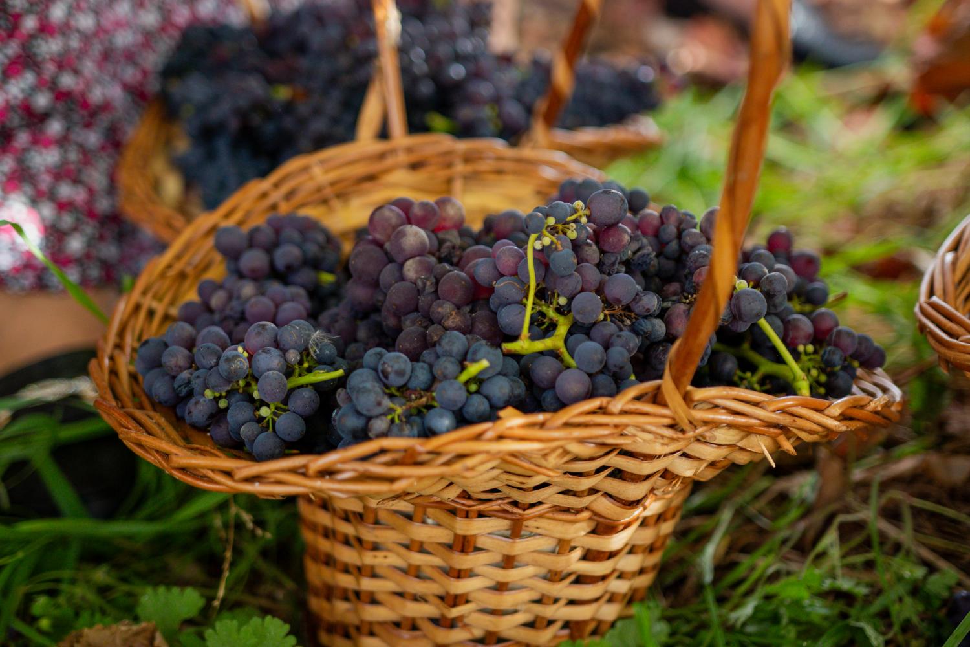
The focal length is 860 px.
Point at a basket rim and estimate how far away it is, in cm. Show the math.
Location: (474, 441)
Edges: (96, 383), (894, 418)
Span in the image = sqrt((894 - 96)**2 + (418 - 383)**2) = 799 px
Physical span ~ 36.6 cm
Distance = focal length * physical span / span in the image = 860 * 36.6 / 799 = 39.4 cm
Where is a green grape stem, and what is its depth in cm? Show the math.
Location: (531, 287)
Edges: (525, 340), (533, 234)
Span in the image = sqrt((533 - 525)**2 + (340 - 234)**2) = 106 px
Physical span ~ 5.2 cm
Distance = focal length * physical span / span in the image = 860 * 5.2 / 106 = 42.2 cm
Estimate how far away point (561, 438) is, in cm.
37.5
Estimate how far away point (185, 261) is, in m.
0.58
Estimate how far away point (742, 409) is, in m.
0.40
